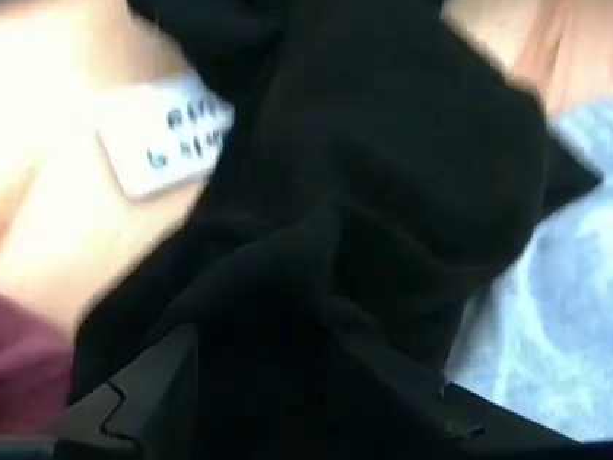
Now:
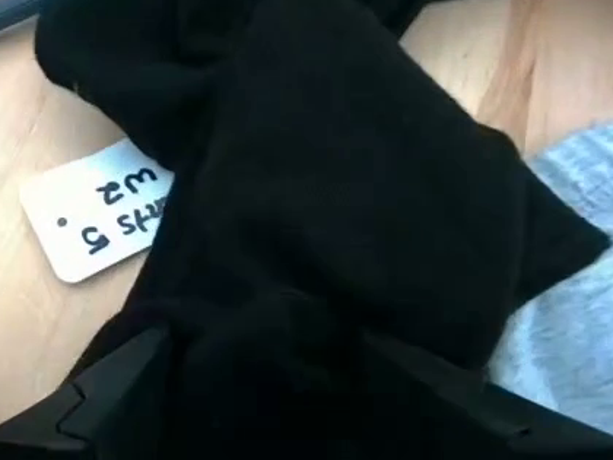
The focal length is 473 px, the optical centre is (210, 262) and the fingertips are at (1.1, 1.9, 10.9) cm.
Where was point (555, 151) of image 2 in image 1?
[568, 119]
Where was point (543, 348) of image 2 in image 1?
[538, 280]
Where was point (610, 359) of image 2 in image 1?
[593, 292]
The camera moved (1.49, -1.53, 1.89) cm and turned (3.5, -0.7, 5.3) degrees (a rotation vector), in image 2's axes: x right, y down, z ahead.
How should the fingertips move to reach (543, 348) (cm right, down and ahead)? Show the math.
Same point in image 1: (538, 280)
Lens distortion: small
Corrected for the turn = (538, 280) rotated by (-3.5, 0.7, -5.3) degrees = (549, 278)
Shift in y = 278 − 348 = -70 px
Pixels from centre = 278 − 262 = 16 px
Depth = (focal length × move down − pixels from centre × move ahead) ÷ shift = (473 × (-1.53) − 16 × 1.89) ÷ (-70) = (-723.69 − 30.24) ÷ (-70) = -753.93 ÷ (-70) = 10.8 cm
Right of the camera = (x − centre x) × depth ÷ focal length = (543 − 210) × 10.8 ÷ 473 = 7.6 cm
Down from the camera = (y − centre y) × depth ÷ focal length = (348 − 262) × 10.8 ÷ 473 = 2.0 cm
Offset = (right, down, depth) − fingertips = (7.6, 2.0, 10.8) − (1.1, 1.9, 10.9) = (6.5, 0.1, -0.1) cm
Would the fingertips close on that exact spot? no
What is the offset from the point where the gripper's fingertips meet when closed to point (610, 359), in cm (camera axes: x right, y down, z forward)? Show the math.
Same point in image 1: (593, 292)
Lens distortion: small
Corrected for the turn = (593, 292) rotated by (-3.5, 0.7, -5.3) degrees = (607, 285)
Shift in y = 285 − 359 = -74 px
Pixels from centre = 285 − 262 = 23 px
Depth = (focal length × move down − pixels from centre × move ahead) ÷ shift = (473 × (-1.53) − 23 × 1.89) ÷ (-74) = (-723.69 − 43.47) ÷ (-74) = -767.16 ÷ (-74) = 10.4 cm
Right of the camera = (x − centre x) × depth ÷ focal length = (610 − 210) × 10.4 ÷ 473 = 8.8 cm
Down from the camera = (y − centre y) × depth ÷ focal length = (359 − 262) × 10.4 ÷ 473 = 2.1 cm
Offset = (right, down, depth) − fingertips = (8.8, 2.1, 10.4) − (1.1, 1.9, 10.9) = (7.7, 0.2, -0.5) cm
Would the fingertips close on that exact spot? no
